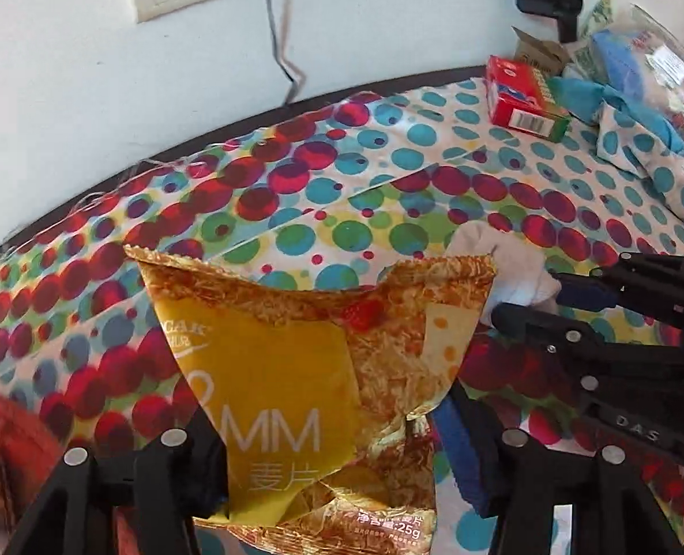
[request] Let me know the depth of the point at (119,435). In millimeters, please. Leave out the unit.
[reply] 152
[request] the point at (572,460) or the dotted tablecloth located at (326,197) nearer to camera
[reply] point at (572,460)
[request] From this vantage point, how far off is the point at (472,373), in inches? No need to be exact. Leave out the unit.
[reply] 7
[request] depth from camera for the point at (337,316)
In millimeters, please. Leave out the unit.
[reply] 99
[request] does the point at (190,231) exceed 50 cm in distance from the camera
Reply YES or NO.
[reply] NO
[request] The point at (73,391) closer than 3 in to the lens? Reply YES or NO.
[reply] NO
